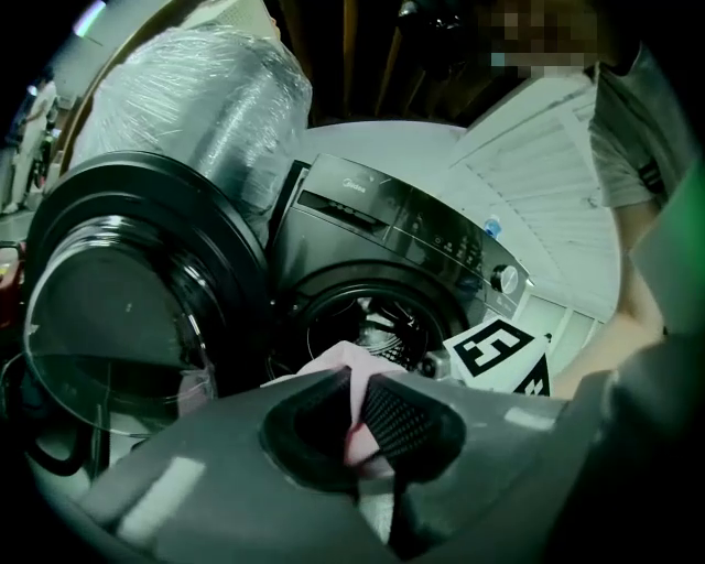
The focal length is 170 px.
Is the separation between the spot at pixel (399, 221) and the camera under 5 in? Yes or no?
no
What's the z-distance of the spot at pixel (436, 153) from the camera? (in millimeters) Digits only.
1384
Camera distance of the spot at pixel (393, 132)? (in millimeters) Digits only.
1241
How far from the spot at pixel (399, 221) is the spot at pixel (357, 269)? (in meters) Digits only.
0.118
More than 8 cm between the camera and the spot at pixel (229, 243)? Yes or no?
yes
